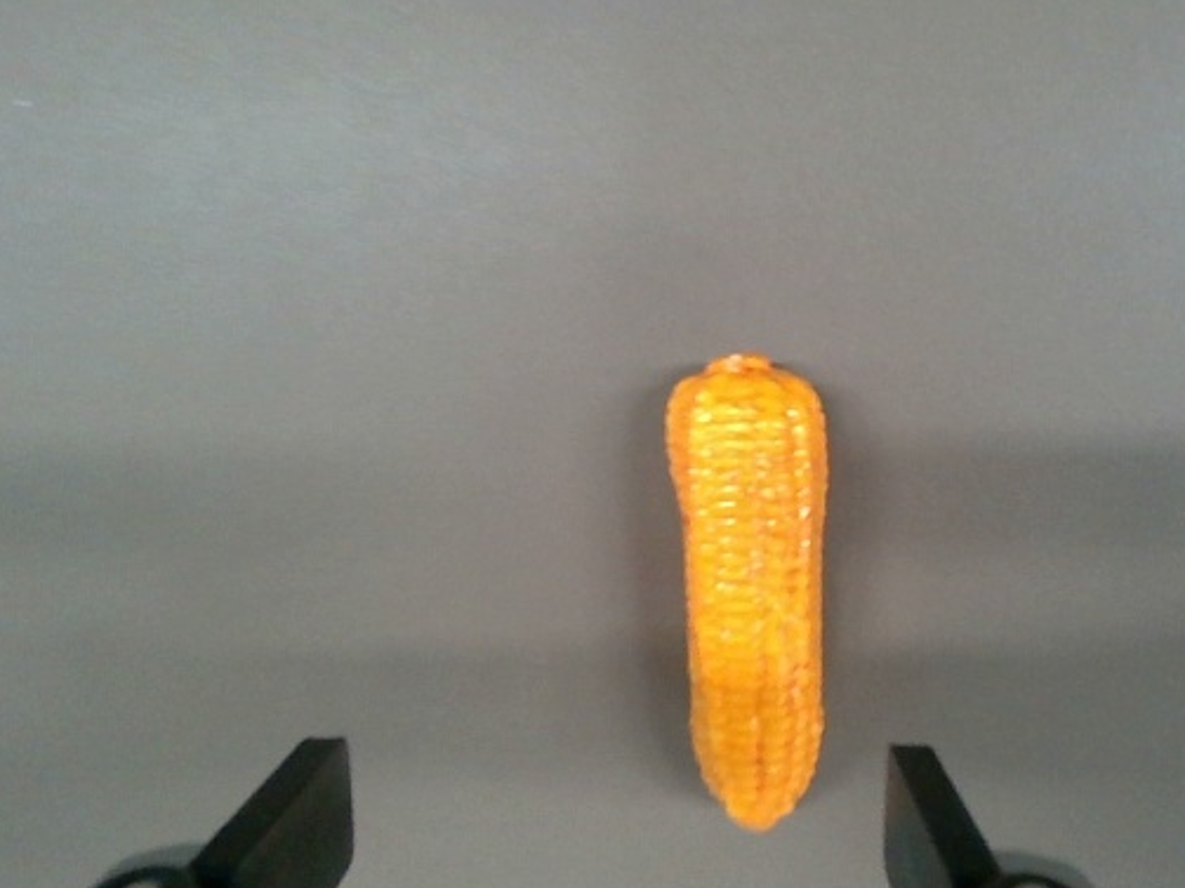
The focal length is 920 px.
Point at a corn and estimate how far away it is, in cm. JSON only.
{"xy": [745, 429], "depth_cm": 22.9}
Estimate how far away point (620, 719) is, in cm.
28.4
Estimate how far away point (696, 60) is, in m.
0.253
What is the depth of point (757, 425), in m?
0.229
